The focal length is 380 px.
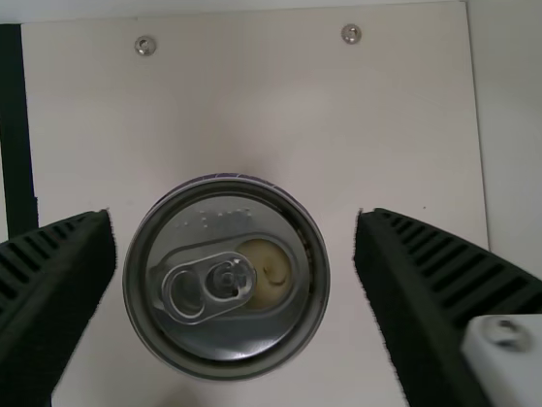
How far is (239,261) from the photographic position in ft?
0.331

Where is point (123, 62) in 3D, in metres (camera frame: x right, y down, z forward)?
(-0.096, -0.092, 0.244)

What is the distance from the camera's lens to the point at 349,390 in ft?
0.838

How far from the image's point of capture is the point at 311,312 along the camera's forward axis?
0.104 meters

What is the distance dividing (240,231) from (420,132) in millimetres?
197

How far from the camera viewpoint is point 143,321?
0.101m

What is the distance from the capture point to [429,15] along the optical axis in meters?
0.259

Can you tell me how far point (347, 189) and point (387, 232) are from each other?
0.153 m

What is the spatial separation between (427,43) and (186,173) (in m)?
0.186

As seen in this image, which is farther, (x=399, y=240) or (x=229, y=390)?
(x=229, y=390)

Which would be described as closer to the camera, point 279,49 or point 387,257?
point 387,257

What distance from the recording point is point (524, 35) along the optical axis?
222 millimetres

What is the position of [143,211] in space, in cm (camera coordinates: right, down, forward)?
(-8.3, 0.5, 24.5)

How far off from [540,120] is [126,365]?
290 mm

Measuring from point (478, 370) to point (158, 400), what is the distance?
235mm

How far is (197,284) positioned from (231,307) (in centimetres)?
1.1

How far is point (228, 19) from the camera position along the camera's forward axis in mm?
249

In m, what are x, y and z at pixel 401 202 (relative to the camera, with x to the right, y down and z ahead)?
(0.088, -0.001, 0.258)

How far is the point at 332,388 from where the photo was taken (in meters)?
0.255

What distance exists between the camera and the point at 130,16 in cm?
24.4
